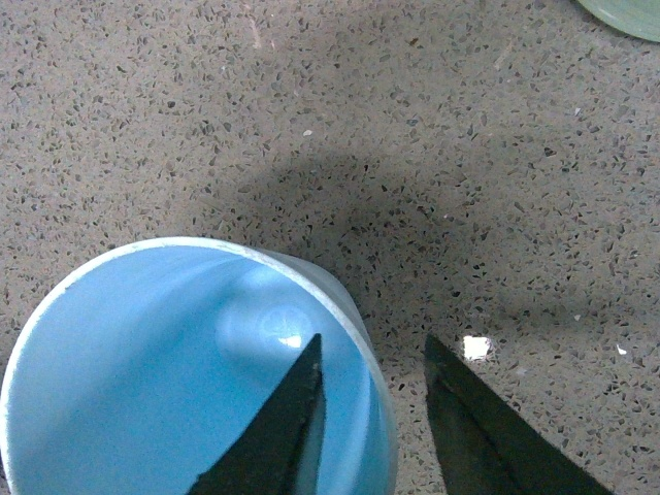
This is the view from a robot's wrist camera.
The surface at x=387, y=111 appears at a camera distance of 14.5 centimetres.
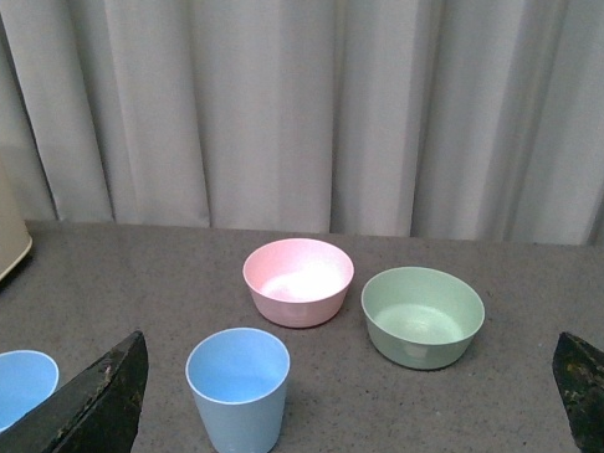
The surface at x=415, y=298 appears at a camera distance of 53.5 centimetres.
